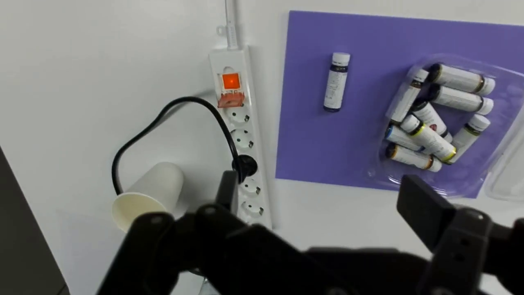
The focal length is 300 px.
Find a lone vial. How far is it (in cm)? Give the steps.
Location: (336, 84)
Opposite edges: (331, 111), (341, 52)
Size in pixels = sqrt((341 - 331)^2 + (111 - 52)^2) = 60 px
True size: about 7.9 cm
Depth = focal length * true size / size in pixels = 300 * 7.9 / 60 = 39.5 cm
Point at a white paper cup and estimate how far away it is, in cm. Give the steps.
Location: (161, 184)
Opposite edges: (117, 225), (182, 173)
Size in pixels = sqrt((182 - 117)^2 + (225 - 173)^2) = 83 px
True size: about 12.7 cm
Depth = focal length * true size / size in pixels = 300 * 12.7 / 83 = 45.9 cm
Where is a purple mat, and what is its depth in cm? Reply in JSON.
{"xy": [311, 143], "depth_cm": 47.5}
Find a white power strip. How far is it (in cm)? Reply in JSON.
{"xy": [252, 122], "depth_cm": 43.2}
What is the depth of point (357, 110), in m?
0.44
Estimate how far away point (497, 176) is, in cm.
46.8
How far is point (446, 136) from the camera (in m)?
0.43
